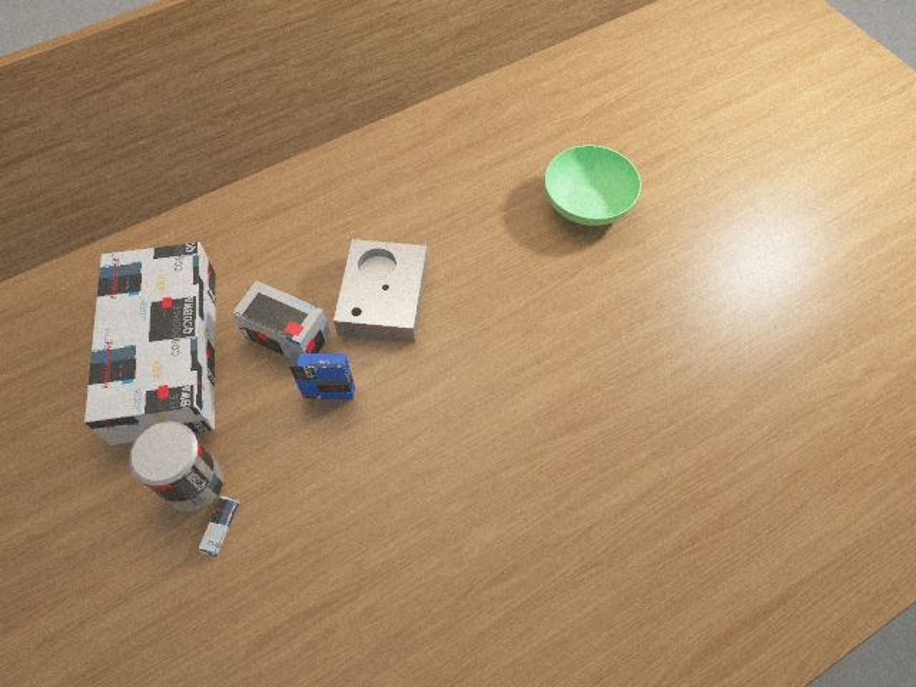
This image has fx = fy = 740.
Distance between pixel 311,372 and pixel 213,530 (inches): 8.5 in
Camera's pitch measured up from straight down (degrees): 29°
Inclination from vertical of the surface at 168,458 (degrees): 90°
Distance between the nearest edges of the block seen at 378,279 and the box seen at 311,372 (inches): 2.9 in
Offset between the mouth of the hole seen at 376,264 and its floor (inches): 0.7 in
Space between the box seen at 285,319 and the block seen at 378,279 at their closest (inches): 0.4 in
